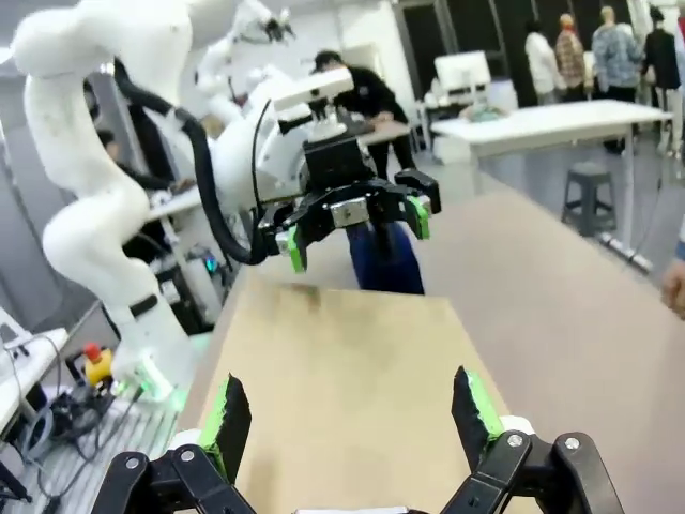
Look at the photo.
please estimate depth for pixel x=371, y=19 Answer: roughly 4743mm
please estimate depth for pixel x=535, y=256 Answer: roughly 534mm
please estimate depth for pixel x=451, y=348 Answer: roughly 293mm
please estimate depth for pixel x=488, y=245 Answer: roughly 598mm
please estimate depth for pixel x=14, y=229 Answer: roughly 2349mm
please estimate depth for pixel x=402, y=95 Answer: roughly 5178mm
